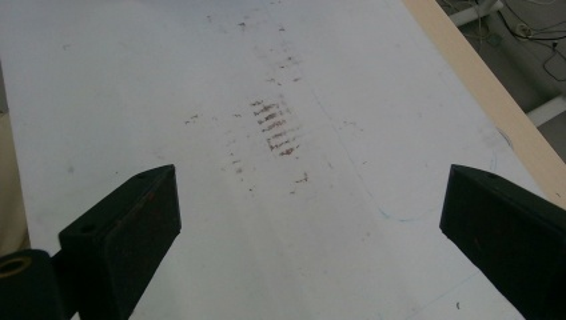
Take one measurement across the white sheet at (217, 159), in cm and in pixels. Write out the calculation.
True span ≈ 53.6 cm
Edge pixels: (18, 159), (517, 159)
Span in pixels = 517 - 18 = 499 px
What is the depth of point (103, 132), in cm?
28.6
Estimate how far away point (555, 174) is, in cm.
37.4
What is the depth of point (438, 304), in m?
0.272
